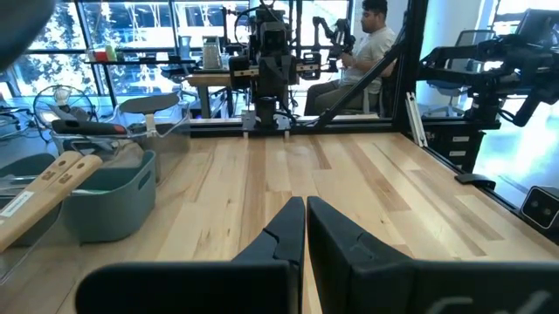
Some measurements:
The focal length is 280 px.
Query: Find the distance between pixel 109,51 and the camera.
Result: 374 centimeters
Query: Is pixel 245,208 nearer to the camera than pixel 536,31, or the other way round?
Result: Pixel 245,208
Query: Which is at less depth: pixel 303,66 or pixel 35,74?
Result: Pixel 303,66
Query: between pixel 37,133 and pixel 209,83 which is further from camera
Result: Pixel 37,133
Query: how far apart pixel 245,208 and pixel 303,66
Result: 32 centimeters
